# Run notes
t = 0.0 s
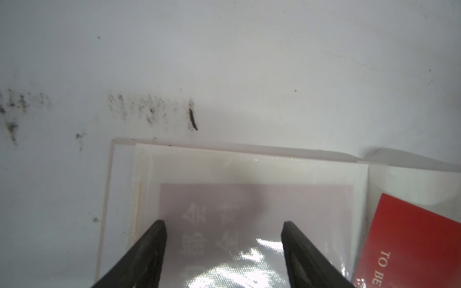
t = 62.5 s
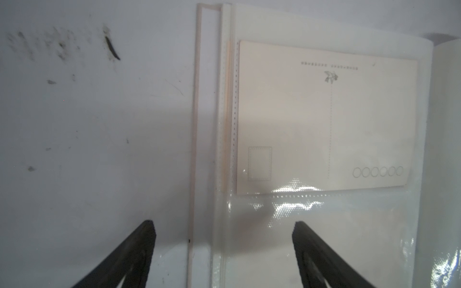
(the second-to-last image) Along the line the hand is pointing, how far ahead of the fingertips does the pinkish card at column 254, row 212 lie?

0.019 m.

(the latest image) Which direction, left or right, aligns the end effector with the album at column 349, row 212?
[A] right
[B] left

[A] right

